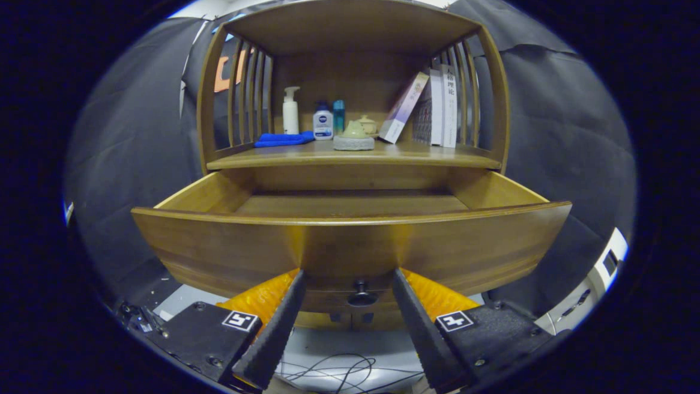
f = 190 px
camera to the drawer at (351, 240) distance pls
(Unit: inches)
Answer: Looks like 4.9 in.
Along the viewing direction, how far away is the blue cloth at (284, 139)? (Unit: inches)
Answer: About 17.5 in from the camera.
Checking: how far is the point at (304, 182) from my camera right now? (Unit: inches)
Answer: I'd estimate 17.5 in.
